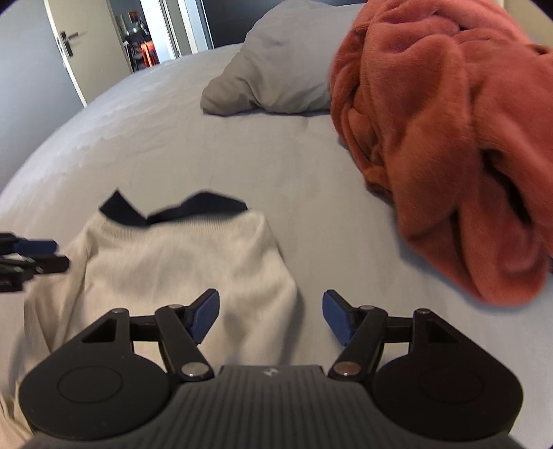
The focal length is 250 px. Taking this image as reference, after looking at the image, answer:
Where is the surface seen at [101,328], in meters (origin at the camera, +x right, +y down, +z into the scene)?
(-0.058, 0.032, 0.069)

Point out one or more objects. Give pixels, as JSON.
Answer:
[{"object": "door", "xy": [86, 45]}]

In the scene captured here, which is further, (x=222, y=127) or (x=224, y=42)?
(x=224, y=42)

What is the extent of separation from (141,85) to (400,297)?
1.086 meters

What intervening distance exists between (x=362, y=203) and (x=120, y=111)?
2.529ft

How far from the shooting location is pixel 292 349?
0.182 meters

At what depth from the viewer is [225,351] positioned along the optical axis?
18.0 cm

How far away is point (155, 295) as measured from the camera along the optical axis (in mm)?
219

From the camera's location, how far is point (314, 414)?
0.039 meters

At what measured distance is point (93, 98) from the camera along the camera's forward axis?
1.549 metres

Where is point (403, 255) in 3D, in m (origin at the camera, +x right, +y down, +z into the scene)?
(0.120, 0.019, 0.213)

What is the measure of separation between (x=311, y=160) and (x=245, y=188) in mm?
91

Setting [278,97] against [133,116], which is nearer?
[278,97]

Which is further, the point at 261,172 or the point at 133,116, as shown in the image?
the point at 133,116

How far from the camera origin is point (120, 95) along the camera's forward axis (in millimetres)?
795

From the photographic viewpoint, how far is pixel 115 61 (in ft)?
5.511

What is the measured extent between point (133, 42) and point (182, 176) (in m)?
3.661

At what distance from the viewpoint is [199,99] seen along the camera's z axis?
0.521 m
